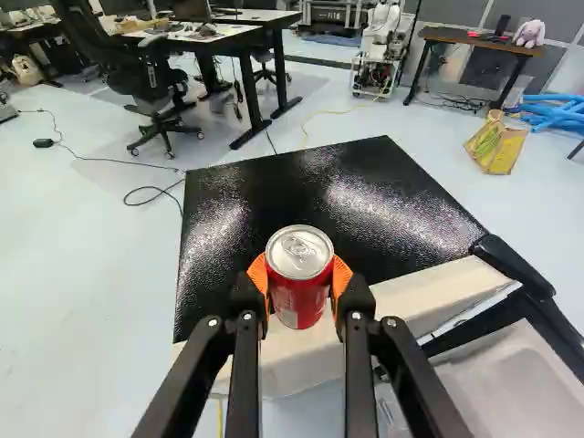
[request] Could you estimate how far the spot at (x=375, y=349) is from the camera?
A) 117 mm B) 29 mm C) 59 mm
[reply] A)
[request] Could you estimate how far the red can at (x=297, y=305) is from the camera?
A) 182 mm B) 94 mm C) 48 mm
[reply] A)
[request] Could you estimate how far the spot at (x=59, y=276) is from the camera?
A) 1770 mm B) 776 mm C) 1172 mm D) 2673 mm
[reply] C)
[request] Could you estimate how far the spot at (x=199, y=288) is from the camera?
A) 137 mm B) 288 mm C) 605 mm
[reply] B)
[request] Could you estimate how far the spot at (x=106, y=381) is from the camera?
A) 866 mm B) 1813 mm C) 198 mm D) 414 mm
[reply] A)
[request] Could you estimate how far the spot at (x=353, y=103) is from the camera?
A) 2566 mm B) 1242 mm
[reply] A)
